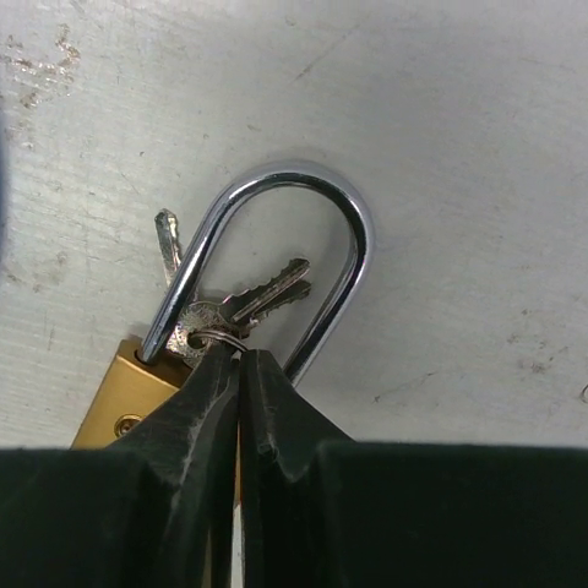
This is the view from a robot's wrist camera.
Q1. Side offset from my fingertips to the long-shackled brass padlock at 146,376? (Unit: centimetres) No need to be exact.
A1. left: 3 cm

